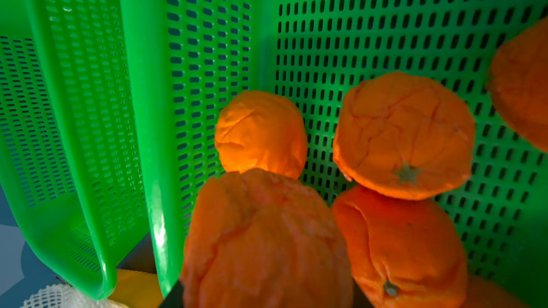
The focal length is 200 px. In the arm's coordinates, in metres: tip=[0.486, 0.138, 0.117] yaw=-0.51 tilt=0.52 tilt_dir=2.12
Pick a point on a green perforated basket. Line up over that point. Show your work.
Green perforated basket: pixel (51, 95)
Going straight down, the gripper lands at: (311, 175)
Offset right in the image: about -0.198 m
Offset up in the image: about 0.063 m
Image right, in the arm's axes = (cos(yaw), sin(yaw)) = (cos(-0.51), sin(-0.51)) = (0.873, -0.488)
Image up, in the arm's axes = (-sin(yaw), cos(yaw)) = (0.488, 0.873)
Move = offset right * image right + offset up * image up = -0.198 * (0.873, -0.488) + 0.063 * (0.488, 0.873) = (-0.142, 0.152) m
Goal = tip + move = (0.486, 0.138) + (-0.142, 0.152) = (0.344, 0.290) m
Distance to move = sqrt((-0.142)^2 + 0.152^2) = 0.208 m
Lined up to begin with (within 0.02 m)? 0.208 >= 0.02, so no
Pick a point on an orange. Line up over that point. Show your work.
Orange: pixel (260, 133)
Going straight down, the gripper lands at: (311, 175)
Offset right in the image: about -0.021 m
Offset up in the image: about 0.043 m
Image right, in the arm's axes = (cos(yaw), sin(yaw)) = (cos(-0.51), sin(-0.51)) = (0.873, -0.488)
Image up, in the arm's axes = (-sin(yaw), cos(yaw)) = (0.488, 0.873)
Move = offset right * image right + offset up * image up = -0.021 * (0.873, -0.488) + 0.043 * (0.488, 0.873) = (0.003, 0.048) m
Goal = tip + move = (0.486, 0.138) + (0.003, 0.048) = (0.489, 0.186) m
Distance to move = sqrt(0.003^2 + 0.048^2) = 0.048 m
Lined up to begin with (within 0.02 m)? 0.048 >= 0.02, so no
